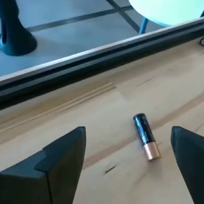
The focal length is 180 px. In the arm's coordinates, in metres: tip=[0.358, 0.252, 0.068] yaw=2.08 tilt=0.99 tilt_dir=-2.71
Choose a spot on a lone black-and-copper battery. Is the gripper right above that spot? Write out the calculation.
Lone black-and-copper battery: pixel (145, 137)
Going straight down, the gripper lands at: (115, 172)
Offset right in the picture ~ 0.028 m
Offset up in the picture ~ 0.032 m
Picture right, in the arm's axes = (cos(yaw), sin(yaw)) = (cos(2.08), sin(2.08)) = (-0.487, 0.873)
Picture up, in the arm's axes = (-sin(yaw), cos(yaw)) = (-0.873, -0.487)
Move = offset right * picture right + offset up * picture up = 0.028 * (-0.487, 0.873) + 0.032 * (-0.873, -0.487) = (-0.042, 0.009) m
Goal = tip + move = (0.358, 0.252) + (-0.042, 0.009) = (0.316, 0.261) m
Length of the move = sqrt((-0.042)**2 + 0.009**2) = 0.043 m
Lined up (within 0.02 m)? 0.043 >= 0.02, so no
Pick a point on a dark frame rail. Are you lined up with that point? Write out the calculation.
Dark frame rail: pixel (73, 56)
Going straight down, the gripper lands at: (115, 172)
Offset right in the picture ~ -0.053 m
Offset up in the picture ~ 0.124 m
Picture right, in the arm's axes = (cos(yaw), sin(yaw)) = (cos(2.08), sin(2.08)) = (-0.487, 0.873)
Picture up, in the arm's axes = (-sin(yaw), cos(yaw)) = (-0.873, -0.487)
Move = offset right * picture right + offset up * picture up = -0.053 * (-0.487, 0.873) + 0.124 * (-0.873, -0.487) = (-0.082, -0.107) m
Goal = tip + move = (0.358, 0.252) + (-0.082, -0.107) = (0.276, 0.145) m
Length of the move = sqrt((-0.082)**2 + (-0.107)**2) = 0.135 m
Lined up (within 0.02 m)? 0.135 >= 0.02, so no
